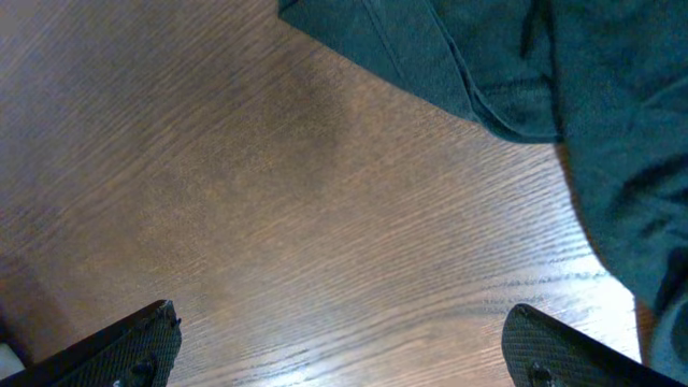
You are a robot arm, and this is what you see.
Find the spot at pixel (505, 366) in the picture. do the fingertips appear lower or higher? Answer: higher
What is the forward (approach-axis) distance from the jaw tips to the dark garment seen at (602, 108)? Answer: approximately 7.9 cm
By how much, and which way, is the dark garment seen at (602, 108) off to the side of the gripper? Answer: right by 11.2 cm
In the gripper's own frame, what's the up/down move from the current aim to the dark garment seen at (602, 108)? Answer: up by 4.2 cm
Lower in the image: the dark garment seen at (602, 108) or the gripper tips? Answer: the gripper tips
